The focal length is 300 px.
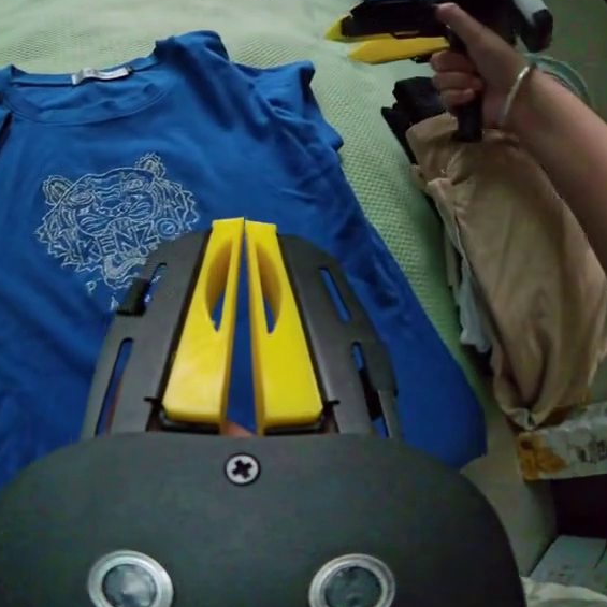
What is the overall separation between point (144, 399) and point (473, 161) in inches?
18.28

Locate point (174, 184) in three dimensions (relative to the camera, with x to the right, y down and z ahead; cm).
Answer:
(-16.0, -14.7, 33.3)

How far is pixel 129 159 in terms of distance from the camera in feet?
1.015

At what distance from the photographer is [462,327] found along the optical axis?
46.4 centimetres

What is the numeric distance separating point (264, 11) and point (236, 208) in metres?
0.780

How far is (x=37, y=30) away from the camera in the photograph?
0.267 meters

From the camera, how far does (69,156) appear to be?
266 millimetres

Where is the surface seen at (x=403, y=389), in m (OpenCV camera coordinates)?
(0.136, 0.118, 0.400)

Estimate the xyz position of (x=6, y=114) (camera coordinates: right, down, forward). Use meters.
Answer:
(-0.385, -0.231, 0.211)

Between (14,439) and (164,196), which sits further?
(164,196)

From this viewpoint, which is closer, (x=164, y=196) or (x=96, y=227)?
(x=96, y=227)

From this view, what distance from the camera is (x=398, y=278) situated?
0.436 metres

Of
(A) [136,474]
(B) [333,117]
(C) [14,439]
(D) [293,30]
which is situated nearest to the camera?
(A) [136,474]

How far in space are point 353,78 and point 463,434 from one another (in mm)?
776

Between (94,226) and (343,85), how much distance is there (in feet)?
2.001

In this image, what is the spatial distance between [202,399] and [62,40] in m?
0.692

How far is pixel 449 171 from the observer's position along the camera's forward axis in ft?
1.275

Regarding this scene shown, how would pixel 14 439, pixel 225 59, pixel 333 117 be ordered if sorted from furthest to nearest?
pixel 333 117, pixel 225 59, pixel 14 439

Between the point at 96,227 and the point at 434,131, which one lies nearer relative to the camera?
the point at 96,227

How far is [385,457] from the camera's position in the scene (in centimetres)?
5.9

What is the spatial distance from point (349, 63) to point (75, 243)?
0.767 meters

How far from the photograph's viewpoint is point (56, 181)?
255 millimetres

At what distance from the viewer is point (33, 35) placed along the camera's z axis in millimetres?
261
